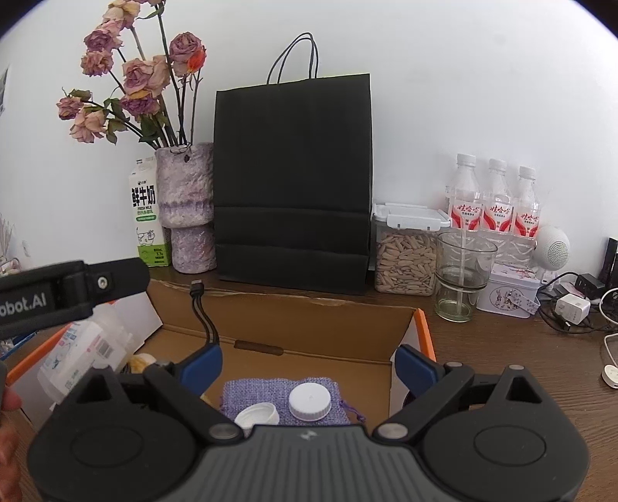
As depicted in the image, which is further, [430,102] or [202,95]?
[202,95]

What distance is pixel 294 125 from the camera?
36.9 cm

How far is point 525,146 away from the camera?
1.199 feet

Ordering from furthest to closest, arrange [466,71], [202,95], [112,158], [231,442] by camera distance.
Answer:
[112,158], [202,95], [466,71], [231,442]

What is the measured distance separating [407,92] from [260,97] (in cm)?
24.6

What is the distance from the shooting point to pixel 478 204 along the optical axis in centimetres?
39.3

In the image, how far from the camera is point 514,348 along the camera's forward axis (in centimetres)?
28.7

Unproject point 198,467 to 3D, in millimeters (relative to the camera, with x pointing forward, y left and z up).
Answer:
(43, 21, -35)

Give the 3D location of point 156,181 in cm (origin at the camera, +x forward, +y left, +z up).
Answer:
(45.7, 28.4, 18.1)

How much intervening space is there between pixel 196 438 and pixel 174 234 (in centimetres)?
50.6

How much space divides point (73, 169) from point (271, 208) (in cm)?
76.3

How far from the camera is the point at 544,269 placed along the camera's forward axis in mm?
392

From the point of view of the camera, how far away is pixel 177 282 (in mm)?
485

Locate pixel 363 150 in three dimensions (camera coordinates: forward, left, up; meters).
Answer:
(0.350, -0.071, 0.170)

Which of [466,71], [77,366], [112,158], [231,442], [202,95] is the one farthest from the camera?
[112,158]

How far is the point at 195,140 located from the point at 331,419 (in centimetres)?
56.5

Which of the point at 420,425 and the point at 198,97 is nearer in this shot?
the point at 420,425

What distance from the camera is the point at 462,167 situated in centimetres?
39.1

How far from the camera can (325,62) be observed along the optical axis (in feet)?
1.315

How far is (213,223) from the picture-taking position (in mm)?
500

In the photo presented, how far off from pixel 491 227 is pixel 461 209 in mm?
65

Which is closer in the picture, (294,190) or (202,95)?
(294,190)

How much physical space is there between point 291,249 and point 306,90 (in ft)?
0.792
